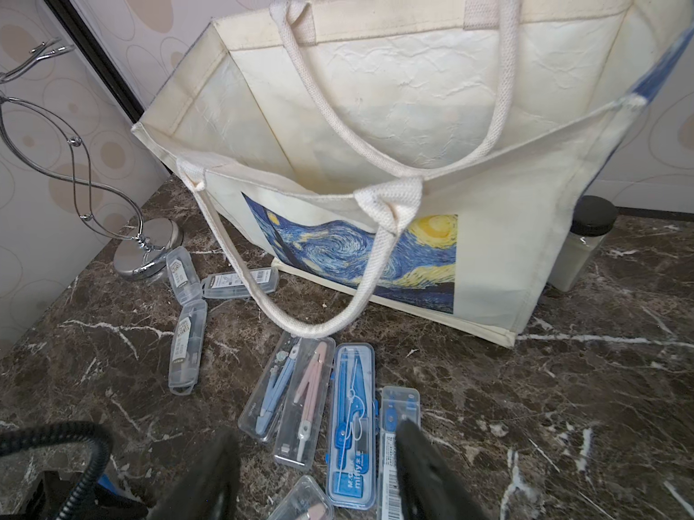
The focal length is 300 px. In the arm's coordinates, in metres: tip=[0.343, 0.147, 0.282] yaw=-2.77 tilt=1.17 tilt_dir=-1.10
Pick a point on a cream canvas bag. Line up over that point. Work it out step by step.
Cream canvas bag: at (517, 279)
Spot straight below the gripper: (383, 505)
Offset right in the image: about 0.137 m
Offset up in the image: about 0.131 m
Image right, in the arm's axes = (cos(yaw), sin(yaw)) = (cos(-2.77), sin(-2.77)) = (-0.932, -0.363)
Image up, in the arm's axes = (-sin(yaw), cos(yaw)) = (0.363, -0.932)
Move = offset right * image right + offset up * image up = 0.137 * (-0.932, -0.363) + 0.131 * (0.363, -0.932) = (-0.080, -0.172) m
Target = tip + move = (0.343, 0.147) + (-0.080, -0.172) = (0.263, -0.025) m
Distance to move = sqrt((-0.080)^2 + (-0.172)^2) = 0.190 m
Lined up already (within 0.02 m)? 0.190 >= 0.02, so no
